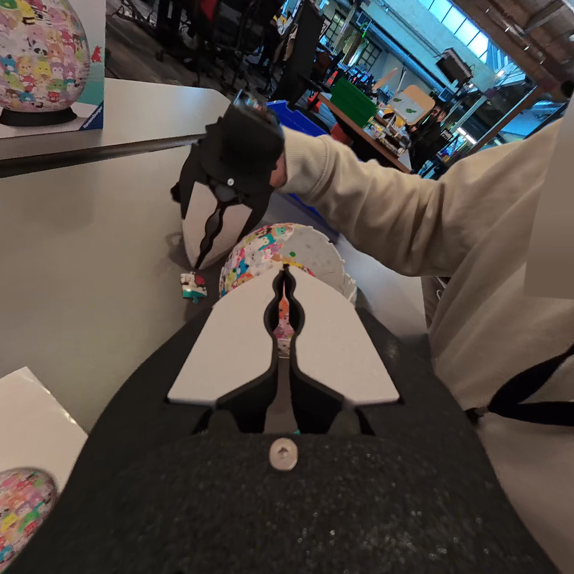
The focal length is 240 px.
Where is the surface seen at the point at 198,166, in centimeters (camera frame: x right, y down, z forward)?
(-8.7, -11.8, 23.5)

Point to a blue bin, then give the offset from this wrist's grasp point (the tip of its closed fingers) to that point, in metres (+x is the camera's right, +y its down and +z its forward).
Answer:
(288, 116), offset (0.006, -0.399, 0.435)

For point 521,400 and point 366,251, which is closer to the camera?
point 521,400

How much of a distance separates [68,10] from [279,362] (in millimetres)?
408

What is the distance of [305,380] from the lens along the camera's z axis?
68 mm

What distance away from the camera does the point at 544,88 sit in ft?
15.578

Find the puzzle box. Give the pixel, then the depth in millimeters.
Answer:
(53, 62), 248 millimeters

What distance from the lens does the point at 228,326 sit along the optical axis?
0.086 m

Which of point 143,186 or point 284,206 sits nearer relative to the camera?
point 143,186

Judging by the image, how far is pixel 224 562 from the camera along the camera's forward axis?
0.121 ft

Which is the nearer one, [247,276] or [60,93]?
[247,276]

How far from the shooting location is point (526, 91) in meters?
4.970

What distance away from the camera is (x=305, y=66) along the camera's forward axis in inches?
70.90

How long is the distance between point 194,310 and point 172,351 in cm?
18.3

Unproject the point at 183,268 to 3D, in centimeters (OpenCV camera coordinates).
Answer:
(-11.7, -2.1, 27.4)

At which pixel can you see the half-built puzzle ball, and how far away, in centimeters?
(261, 248), 18.6 centimeters

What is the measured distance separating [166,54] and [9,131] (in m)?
3.133

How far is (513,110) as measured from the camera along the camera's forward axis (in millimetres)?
4992

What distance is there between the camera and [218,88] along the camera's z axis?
8.886 feet

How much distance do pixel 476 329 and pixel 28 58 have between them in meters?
0.565
